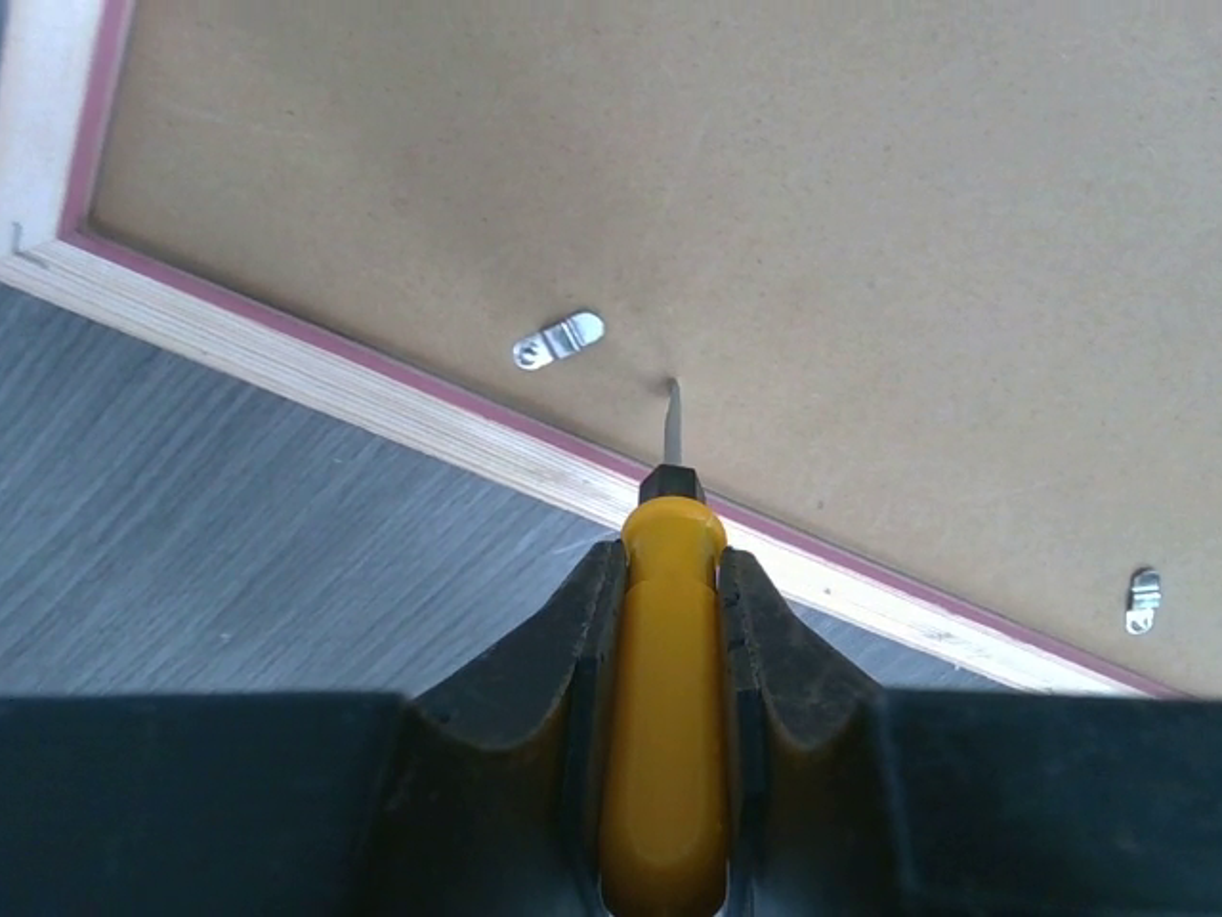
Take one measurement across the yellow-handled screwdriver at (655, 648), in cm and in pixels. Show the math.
Physical span ~ 1.3 cm
Edges: (617, 648), (722, 648)
Span in the image = 722 - 617 = 105 px
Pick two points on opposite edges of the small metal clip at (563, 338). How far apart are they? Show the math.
Physical span ~ 2.4 cm
Edges: (514, 362), (600, 321)
Span in the image = sqrt((600 - 514)**2 + (362 - 321)**2) = 95 px
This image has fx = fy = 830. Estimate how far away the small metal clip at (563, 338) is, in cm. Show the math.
Depth = focal length * physical span / span in the image = 830 * 2.4 / 95 = 21.0 cm
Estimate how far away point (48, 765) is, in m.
0.032
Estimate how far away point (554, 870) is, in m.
0.068
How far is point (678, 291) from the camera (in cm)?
20.0
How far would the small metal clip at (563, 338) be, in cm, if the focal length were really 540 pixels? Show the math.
Depth = focal length * physical span / span in the image = 540 * 2.4 / 95 = 13.6 cm
